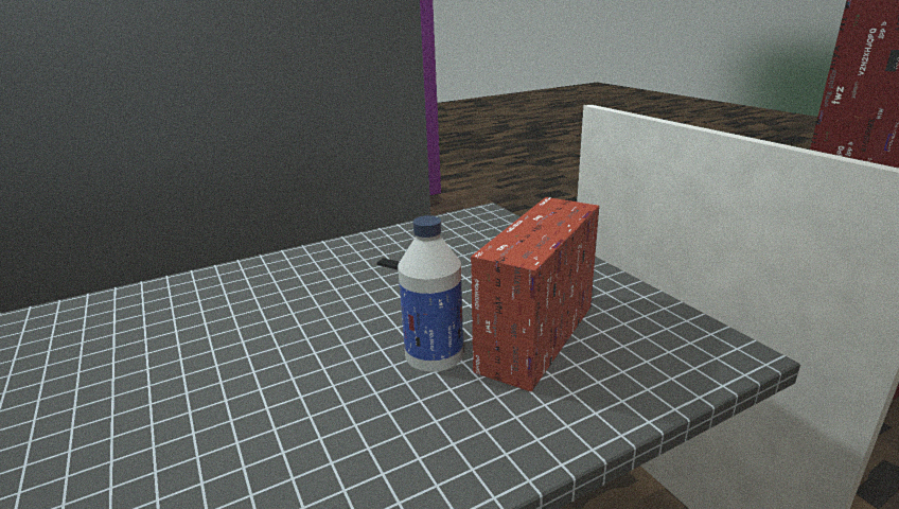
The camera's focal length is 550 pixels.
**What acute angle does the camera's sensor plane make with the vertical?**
25°

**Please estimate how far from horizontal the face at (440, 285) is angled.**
90°

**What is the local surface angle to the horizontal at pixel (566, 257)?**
90°

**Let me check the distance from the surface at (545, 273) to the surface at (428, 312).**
13.3 cm

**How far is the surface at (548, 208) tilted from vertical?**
90°

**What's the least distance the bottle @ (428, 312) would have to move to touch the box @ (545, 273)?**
2.4 cm

